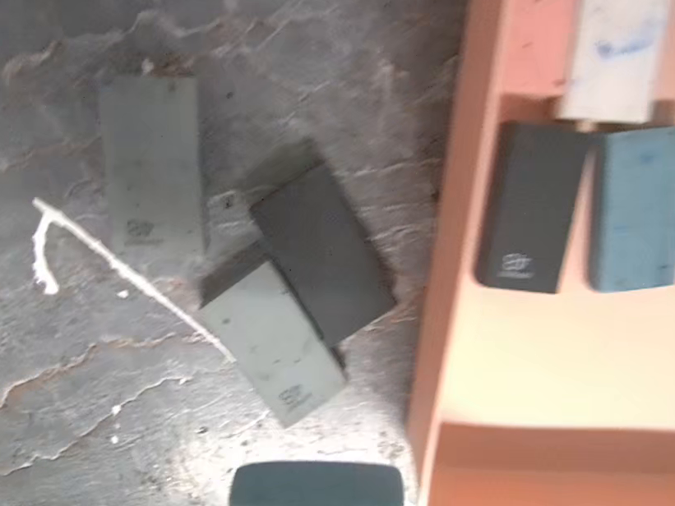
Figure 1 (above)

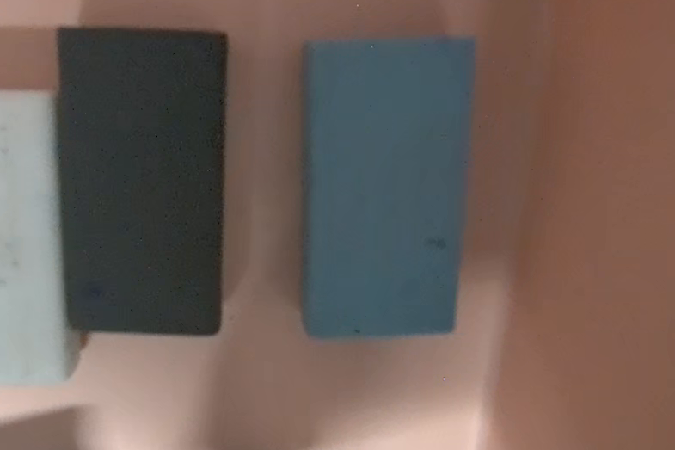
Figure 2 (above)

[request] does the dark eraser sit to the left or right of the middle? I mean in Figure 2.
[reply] Left.
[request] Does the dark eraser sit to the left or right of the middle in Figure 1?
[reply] Right.
